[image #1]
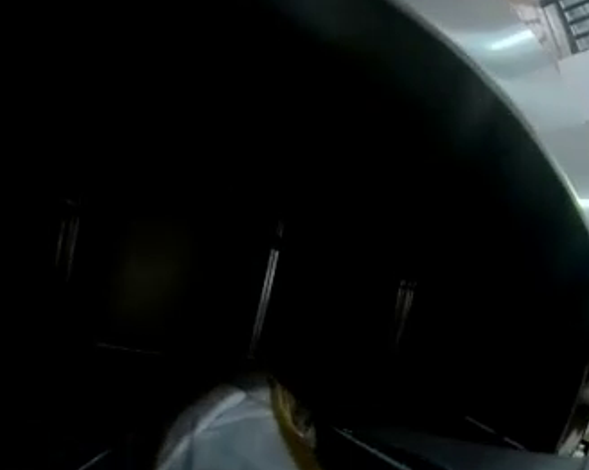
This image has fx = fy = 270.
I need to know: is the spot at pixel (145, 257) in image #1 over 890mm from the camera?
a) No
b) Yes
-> a
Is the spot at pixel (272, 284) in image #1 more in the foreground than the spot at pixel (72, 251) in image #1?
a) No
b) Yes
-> a
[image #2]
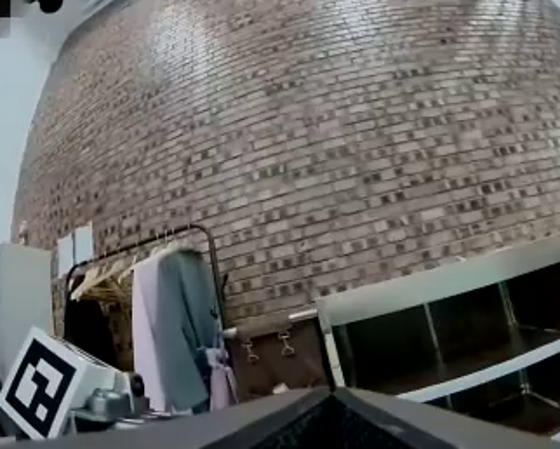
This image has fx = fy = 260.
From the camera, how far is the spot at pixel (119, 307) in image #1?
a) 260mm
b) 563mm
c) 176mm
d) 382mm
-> d
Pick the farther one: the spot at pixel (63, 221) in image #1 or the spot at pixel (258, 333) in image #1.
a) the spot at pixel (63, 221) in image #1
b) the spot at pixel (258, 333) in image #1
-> b
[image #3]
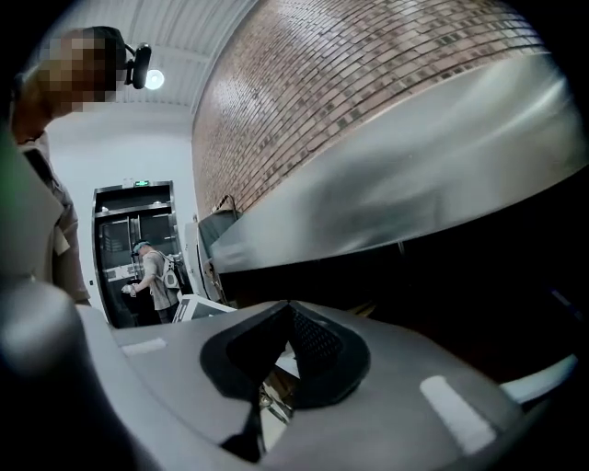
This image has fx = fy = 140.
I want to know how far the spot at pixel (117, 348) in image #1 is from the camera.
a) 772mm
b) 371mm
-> b
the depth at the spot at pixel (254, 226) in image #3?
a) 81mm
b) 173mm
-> b
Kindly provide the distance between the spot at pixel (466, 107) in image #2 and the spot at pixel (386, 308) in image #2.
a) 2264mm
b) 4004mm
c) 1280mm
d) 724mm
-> c
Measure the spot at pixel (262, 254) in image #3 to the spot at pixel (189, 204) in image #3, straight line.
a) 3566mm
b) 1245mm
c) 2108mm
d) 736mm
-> a
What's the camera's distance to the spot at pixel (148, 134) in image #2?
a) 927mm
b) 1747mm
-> b
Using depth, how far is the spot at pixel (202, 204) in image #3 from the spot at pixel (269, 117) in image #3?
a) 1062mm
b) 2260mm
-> b
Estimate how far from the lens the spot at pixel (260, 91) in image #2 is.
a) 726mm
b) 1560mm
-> b
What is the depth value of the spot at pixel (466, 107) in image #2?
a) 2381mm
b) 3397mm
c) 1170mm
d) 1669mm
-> c
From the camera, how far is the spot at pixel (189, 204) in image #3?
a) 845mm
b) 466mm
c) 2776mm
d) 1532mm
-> c
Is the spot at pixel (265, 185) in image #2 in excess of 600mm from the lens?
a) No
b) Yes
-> b
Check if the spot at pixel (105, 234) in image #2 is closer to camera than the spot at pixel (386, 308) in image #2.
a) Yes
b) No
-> b
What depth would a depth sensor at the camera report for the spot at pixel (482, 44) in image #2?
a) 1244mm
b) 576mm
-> a
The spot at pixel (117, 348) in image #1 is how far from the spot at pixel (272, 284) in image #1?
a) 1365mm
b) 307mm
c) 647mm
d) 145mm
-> b
